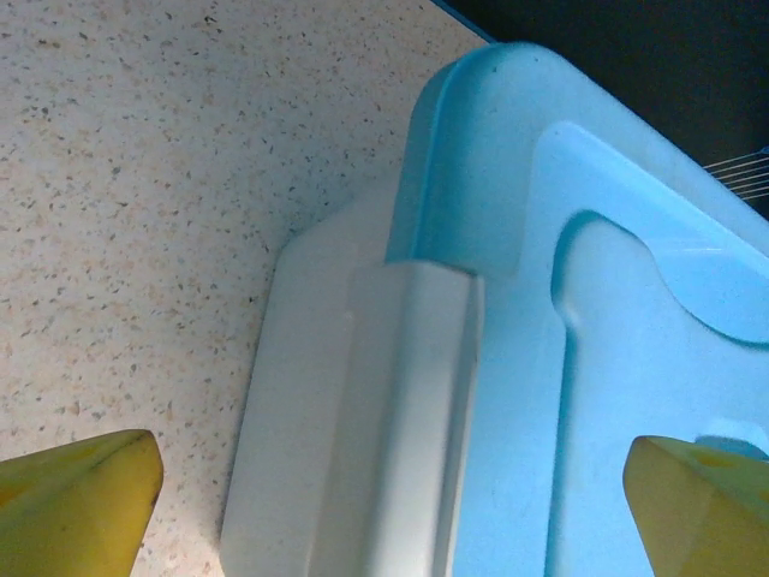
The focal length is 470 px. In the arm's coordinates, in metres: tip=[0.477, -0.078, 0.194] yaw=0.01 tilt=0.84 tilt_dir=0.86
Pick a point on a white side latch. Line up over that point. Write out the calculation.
White side latch: at (397, 397)
Going straight down, the gripper lands at: (379, 456)
Gap right in the picture ≈ 0.004 m
Gap up in the picture ≈ 0.011 m
Picture right, in the arm's axes = (cos(yaw), sin(yaw)) = (cos(0.01), sin(0.01)) = (1.000, 0.010)
Picture up, in the arm's axes = (-sin(yaw), cos(yaw)) = (-0.010, 1.000)
Move = gap right × picture right + gap up × picture up = 0.004 × (1.000, 0.010) + 0.011 × (-0.010, 1.000) = (0.004, 0.011) m
New position = tip + move = (0.477, -0.078) + (0.004, 0.011) = (0.481, -0.067) m
Length of the move = √(0.004² + 0.011²) = 0.012 m
Lined up already (within 0.02 m)? 0.012 < 0.02, so yes
